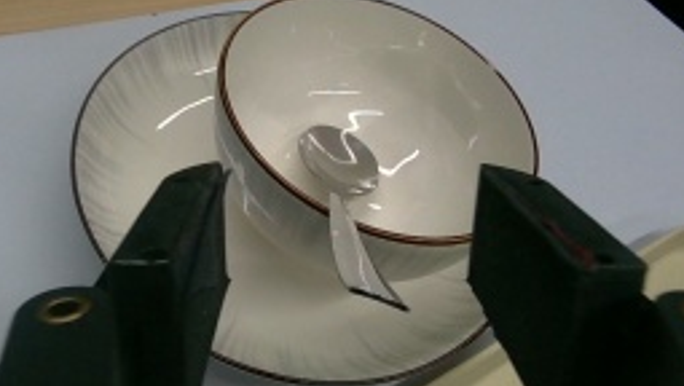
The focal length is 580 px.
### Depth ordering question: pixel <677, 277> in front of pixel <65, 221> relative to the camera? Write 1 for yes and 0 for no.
0

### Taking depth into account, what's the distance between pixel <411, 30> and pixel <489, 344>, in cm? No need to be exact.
About 13cm

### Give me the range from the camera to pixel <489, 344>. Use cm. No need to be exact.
About 23cm

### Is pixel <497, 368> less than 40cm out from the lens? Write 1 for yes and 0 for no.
1

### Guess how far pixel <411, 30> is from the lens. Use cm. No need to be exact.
About 24cm

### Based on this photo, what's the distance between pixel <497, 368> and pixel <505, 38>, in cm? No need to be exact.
About 23cm

